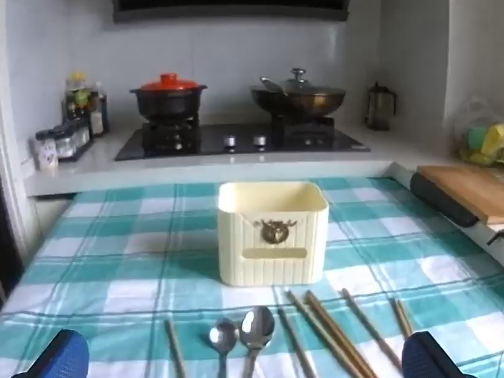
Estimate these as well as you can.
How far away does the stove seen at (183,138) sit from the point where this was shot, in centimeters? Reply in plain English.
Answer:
The camera sees the stove seen at (183,138) at a depth of 115.3 cm.
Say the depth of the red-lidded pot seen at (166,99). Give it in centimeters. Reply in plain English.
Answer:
The red-lidded pot seen at (166,99) sits 108.9 cm from the camera.
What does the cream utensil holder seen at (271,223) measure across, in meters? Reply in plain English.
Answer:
The span of the cream utensil holder seen at (271,223) from edge to edge is 0.159 m.
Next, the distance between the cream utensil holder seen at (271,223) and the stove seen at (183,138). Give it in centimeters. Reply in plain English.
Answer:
The estimated distance from the stove seen at (183,138) to the cream utensil holder seen at (271,223) is 71.9 cm.
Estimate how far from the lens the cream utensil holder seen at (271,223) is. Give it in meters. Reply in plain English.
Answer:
The cream utensil holder seen at (271,223) lies at roughly 0.528 m from the camera.
